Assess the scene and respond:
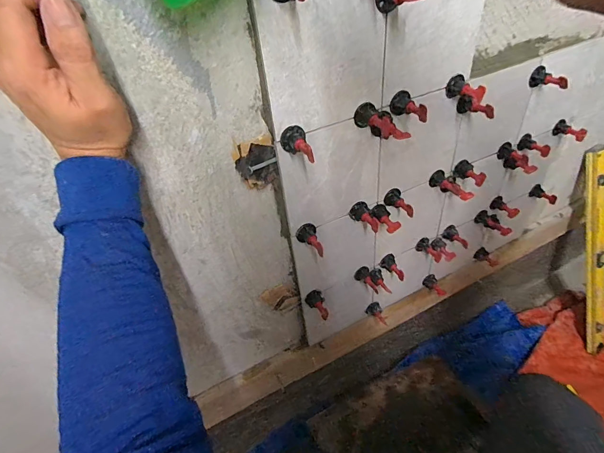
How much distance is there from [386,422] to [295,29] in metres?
0.97

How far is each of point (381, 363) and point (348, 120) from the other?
0.77 meters

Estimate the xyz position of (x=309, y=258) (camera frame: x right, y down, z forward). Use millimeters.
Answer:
(12, 51, 543)

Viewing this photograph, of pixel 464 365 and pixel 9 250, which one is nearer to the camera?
pixel 9 250

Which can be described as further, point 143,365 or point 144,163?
point 144,163

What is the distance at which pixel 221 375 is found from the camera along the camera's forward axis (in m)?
0.62

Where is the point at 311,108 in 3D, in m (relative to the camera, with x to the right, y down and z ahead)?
(0.011, -0.135, 0.398)

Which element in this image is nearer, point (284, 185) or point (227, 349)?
point (284, 185)

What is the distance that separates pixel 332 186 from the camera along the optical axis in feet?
1.59

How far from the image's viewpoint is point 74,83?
0.24 m

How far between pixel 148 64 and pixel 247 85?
9.8cm

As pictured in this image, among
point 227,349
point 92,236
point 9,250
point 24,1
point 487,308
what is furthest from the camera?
point 487,308

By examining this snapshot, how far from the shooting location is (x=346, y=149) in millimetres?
457

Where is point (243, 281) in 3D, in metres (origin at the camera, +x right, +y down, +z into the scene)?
(-0.090, 0.086, 0.537)

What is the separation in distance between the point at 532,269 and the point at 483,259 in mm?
452

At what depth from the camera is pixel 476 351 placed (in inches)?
39.22

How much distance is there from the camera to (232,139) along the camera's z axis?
399mm

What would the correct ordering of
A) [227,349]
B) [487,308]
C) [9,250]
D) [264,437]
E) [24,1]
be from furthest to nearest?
[487,308]
[264,437]
[227,349]
[9,250]
[24,1]

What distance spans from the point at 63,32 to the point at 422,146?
44.5cm

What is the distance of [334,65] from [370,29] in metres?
0.05

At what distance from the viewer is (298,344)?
687 mm

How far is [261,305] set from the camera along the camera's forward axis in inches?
22.90

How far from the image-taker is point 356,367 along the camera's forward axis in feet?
3.18
